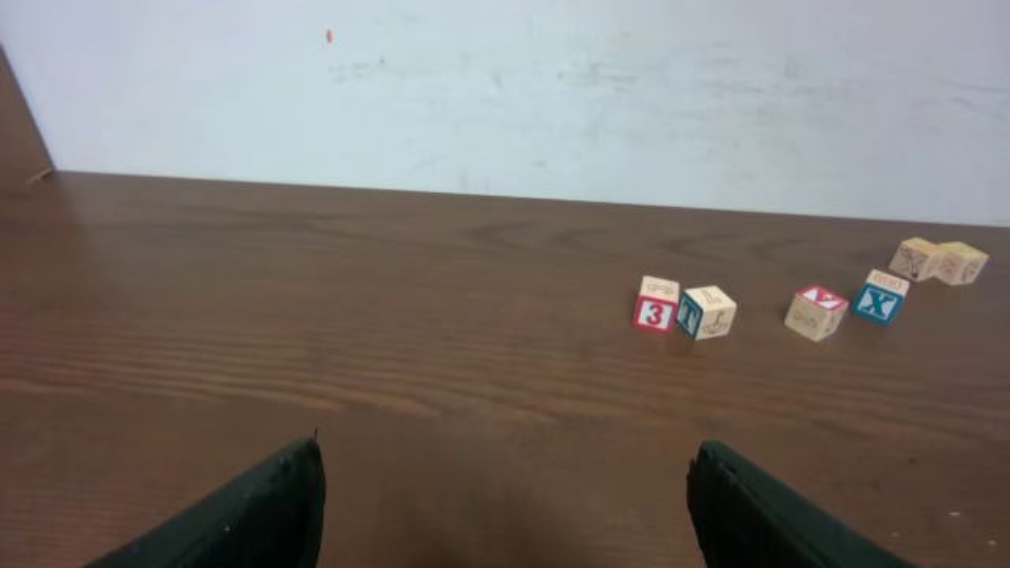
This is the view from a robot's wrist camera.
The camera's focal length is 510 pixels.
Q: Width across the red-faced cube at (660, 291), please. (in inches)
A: Looks like 1 in.
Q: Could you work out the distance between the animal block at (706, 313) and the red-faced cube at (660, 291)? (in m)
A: It comes to 0.04 m.
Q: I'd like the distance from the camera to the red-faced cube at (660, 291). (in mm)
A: The depth is 398 mm.
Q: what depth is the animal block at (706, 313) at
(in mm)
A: Estimated at 381 mm.
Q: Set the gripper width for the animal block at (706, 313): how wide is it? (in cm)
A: Something like 4 cm.
